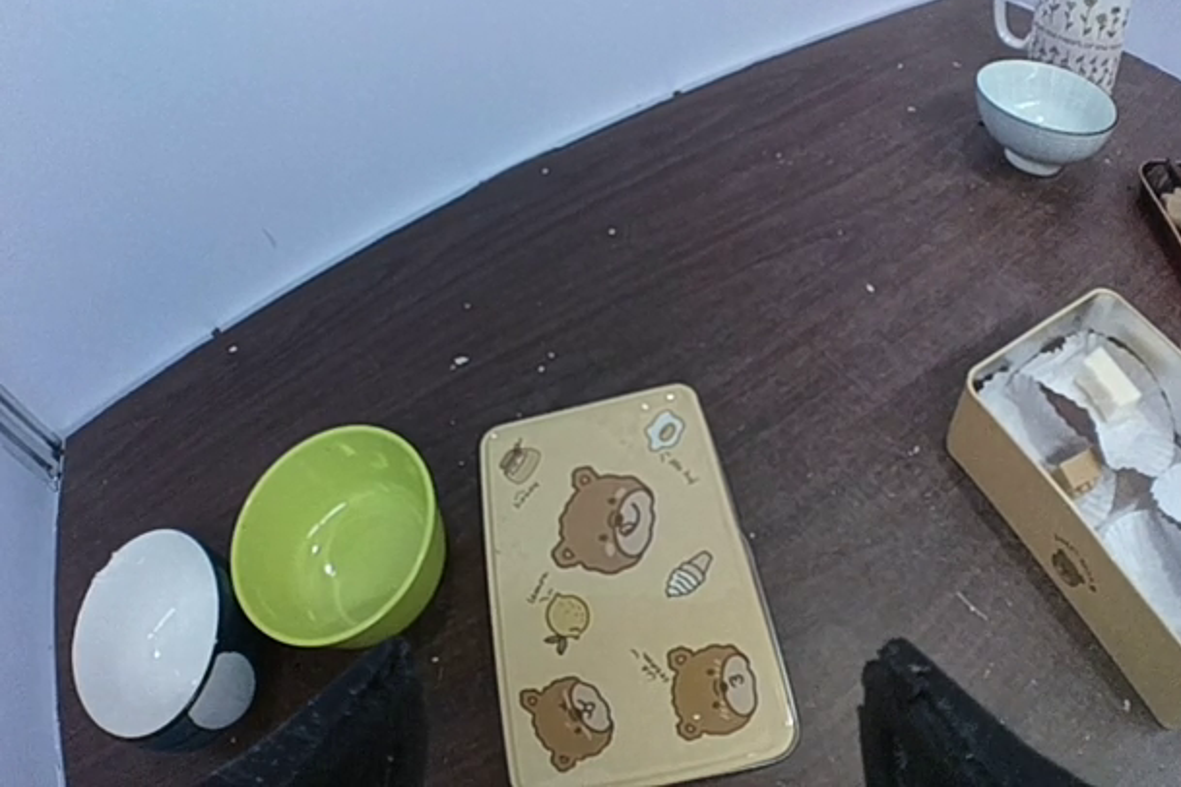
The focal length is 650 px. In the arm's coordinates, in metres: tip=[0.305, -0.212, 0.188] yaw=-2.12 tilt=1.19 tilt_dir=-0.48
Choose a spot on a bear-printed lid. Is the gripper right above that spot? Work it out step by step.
Bear-printed lid: pixel (640, 665)
Spot straight below the gripper: (720, 776)
Offset right in the image ≈ -0.031 m
Offset up in the image ≈ 0.048 m
Image right, in the arm's axes = (cos(yaw), sin(yaw)) = (cos(-2.12), sin(-2.12)) = (-0.522, -0.853)
Image up, in the arm's axes = (-sin(yaw), cos(yaw)) = (0.853, -0.522)
Move = offset right × image right + offset up × image up = -0.031 × (-0.522, -0.853) + 0.048 × (0.853, -0.522) = (0.057, 0.001) m
Target = tip + move = (0.305, -0.212) + (0.057, 0.001) = (0.362, -0.211) m
Distance to move = √(0.057² + 0.001²) = 0.057 m
Lined up (within 0.02 m)? 0.057 ≥ 0.02, so no
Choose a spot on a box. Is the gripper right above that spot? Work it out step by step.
Box: pixel (1160, 669)
Spot straight below the gripper: (720, 776)
Offset right in the image ≈ 0.180 m
Offset up in the image ≈ 0.006 m
Image right, in the arm's axes = (cos(yaw), sin(yaw)) = (cos(-2.12), sin(-2.12)) = (-0.522, -0.853)
Image up, in the arm's axes = (-sin(yaw), cos(yaw)) = (0.853, -0.522)
Move = offset right × image right + offset up × image up = 0.180 × (-0.522, -0.853) + 0.006 × (0.853, -0.522) = (-0.089, -0.157) m
Target = tip + move = (0.305, -0.212) + (-0.089, -0.157) = (0.216, -0.369) m
Distance to move = √((-0.089)² + (-0.157)²) = 0.180 m
Lined up (within 0.02 m)? 0.180 ≥ 0.02, so no
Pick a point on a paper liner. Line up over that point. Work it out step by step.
Paper liner: pixel (1135, 439)
Spot straight below the gripper: (720, 776)
Offset right in the image ≈ 0.227 m
Offset up in the image ≈ 0.125 m
Image right, in the arm's axes = (cos(yaw), sin(yaw)) = (cos(-2.12), sin(-2.12)) = (-0.522, -0.853)
Image up, in the arm's axes = (-sin(yaw), cos(yaw)) = (0.853, -0.522)
Move = offset right × image right + offset up × image up = 0.227 × (-0.522, -0.853) + 0.125 × (0.853, -0.522) = (-0.012, -0.259) m
Target = tip + move = (0.305, -0.212) + (-0.012, -0.259) = (0.293, -0.471) m
Distance to move = √((-0.012)² + (-0.259)²) = 0.259 m
Lined up to begin with (within 0.02 m)? 0.259 ≥ 0.02, so no
